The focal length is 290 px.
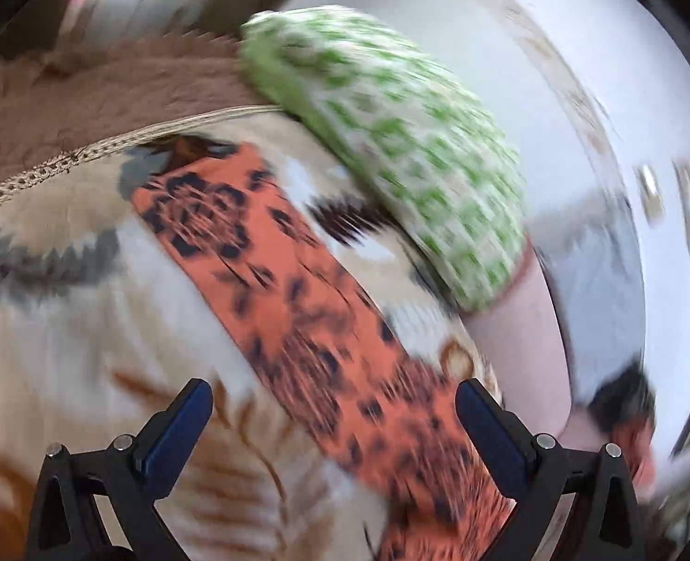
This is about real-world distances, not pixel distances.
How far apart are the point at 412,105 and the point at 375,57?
0.212 ft

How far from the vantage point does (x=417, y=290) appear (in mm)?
318

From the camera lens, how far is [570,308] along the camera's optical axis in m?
0.599

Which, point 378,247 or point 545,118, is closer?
point 378,247

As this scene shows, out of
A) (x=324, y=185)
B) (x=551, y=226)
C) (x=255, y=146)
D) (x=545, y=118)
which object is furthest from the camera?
(x=551, y=226)

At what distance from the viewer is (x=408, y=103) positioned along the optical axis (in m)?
0.250

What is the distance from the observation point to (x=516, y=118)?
1.828 feet

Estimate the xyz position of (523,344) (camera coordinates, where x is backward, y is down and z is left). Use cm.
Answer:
(-55.8, 14.1, -41.7)

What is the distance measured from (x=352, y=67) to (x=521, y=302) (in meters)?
0.544

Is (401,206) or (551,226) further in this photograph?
(551,226)

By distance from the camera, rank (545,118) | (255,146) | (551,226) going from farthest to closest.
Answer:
(551,226)
(545,118)
(255,146)

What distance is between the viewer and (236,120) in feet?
0.625

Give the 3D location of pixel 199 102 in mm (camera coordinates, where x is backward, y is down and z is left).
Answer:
(-164, -137, 107)

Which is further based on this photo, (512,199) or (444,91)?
(512,199)

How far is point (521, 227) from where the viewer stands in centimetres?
36.3

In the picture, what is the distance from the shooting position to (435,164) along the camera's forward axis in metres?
0.290

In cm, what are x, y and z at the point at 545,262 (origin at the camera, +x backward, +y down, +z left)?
(-60.9, -5.5, -51.9)

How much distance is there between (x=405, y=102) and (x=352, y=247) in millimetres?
166

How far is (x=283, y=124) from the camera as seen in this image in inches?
9.51

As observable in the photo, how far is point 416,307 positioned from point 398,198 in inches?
5.04

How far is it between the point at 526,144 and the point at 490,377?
1.934ft

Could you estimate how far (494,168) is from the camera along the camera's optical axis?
31.9 cm

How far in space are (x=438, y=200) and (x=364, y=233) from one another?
0.111m
